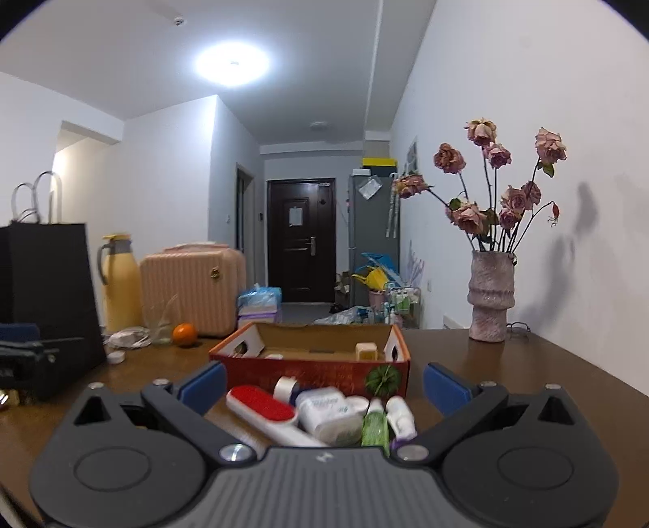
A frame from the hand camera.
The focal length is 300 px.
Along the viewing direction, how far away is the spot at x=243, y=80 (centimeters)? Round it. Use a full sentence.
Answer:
Along the camera's viewing axis, the spot at x=243, y=80 is 240 cm out.
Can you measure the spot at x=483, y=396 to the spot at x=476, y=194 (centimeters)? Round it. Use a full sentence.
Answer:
Measured in 3D, the distance from the spot at x=483, y=396 to the spot at x=476, y=194 is 136 cm.
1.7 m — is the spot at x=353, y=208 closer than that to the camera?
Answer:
No
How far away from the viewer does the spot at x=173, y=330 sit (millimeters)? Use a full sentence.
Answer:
The range from the camera to the spot at x=173, y=330 is 693 mm.
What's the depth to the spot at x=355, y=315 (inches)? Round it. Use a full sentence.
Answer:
The distance from the camera to the spot at x=355, y=315 is 119 in.
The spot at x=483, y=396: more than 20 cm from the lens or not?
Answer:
No
